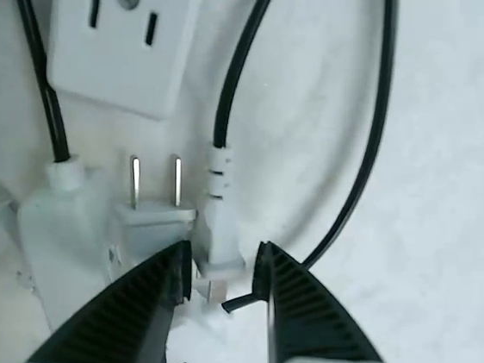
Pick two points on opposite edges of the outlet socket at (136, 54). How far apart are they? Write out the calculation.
Actual size: about 3.0 cm
Endpoints: (48, 44), (185, 60)
Size in the image = sqrt((185 - 48)^2 + (60 - 44)^2) = 138 px
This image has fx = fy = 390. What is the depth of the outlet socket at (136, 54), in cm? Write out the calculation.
Depth = focal length * actual size / size in the image = 390 * 3.0 / 138 = 8.5 cm
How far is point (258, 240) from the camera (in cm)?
13.7
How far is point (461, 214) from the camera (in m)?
0.13
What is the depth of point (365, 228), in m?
0.13
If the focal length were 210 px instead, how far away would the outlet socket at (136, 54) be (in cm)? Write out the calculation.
Depth = focal length * actual size / size in the image = 210 * 3.0 / 138 = 4.6 cm
